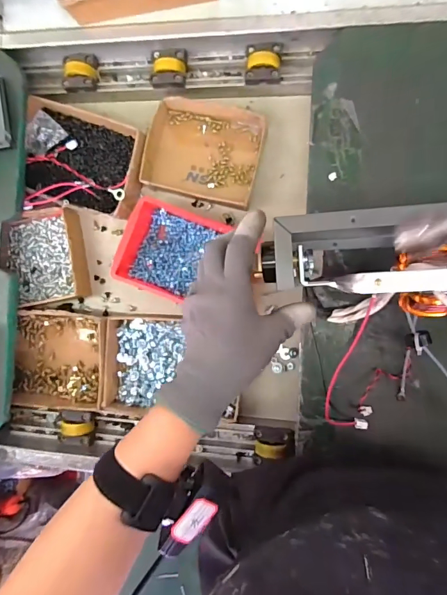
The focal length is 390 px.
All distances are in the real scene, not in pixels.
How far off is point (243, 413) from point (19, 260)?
461 millimetres

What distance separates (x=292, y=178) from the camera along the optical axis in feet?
1.984

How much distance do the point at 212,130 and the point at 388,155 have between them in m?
0.273

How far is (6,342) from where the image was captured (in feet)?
2.055

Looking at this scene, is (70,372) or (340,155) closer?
(340,155)

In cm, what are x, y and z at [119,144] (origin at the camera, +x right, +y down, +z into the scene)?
(-16.9, -25.1, 64.1)

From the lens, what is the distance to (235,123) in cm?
61.4

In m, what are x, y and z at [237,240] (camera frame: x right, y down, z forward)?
(0.013, -0.048, 0.323)

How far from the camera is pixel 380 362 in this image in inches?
19.65

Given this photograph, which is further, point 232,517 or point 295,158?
point 295,158

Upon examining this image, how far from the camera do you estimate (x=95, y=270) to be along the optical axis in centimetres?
68.5

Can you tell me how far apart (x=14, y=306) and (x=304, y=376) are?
0.456m

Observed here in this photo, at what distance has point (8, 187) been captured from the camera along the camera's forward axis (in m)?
0.613

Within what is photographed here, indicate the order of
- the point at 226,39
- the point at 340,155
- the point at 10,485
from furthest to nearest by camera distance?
the point at 10,485 > the point at 226,39 > the point at 340,155

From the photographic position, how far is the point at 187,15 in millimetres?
537

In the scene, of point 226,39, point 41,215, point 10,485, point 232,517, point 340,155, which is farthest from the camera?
point 10,485

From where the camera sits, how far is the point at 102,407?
2.054ft

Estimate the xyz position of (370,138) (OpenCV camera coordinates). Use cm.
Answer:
(21.0, -22.7, 54.0)

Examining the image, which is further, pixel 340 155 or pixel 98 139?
pixel 98 139

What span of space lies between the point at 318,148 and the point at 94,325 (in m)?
0.442

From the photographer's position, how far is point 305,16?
521mm

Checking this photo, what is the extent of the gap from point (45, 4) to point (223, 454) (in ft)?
2.488

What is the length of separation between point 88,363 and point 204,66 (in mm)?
518
